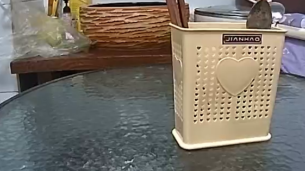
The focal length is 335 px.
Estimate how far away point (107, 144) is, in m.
0.456
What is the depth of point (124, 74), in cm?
79.4
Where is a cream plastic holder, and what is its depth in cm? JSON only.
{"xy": [227, 84], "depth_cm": 41.0}
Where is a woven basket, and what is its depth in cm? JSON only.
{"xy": [129, 25], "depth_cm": 99.3}
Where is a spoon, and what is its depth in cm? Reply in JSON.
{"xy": [259, 14], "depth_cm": 42.6}
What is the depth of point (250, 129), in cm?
44.6
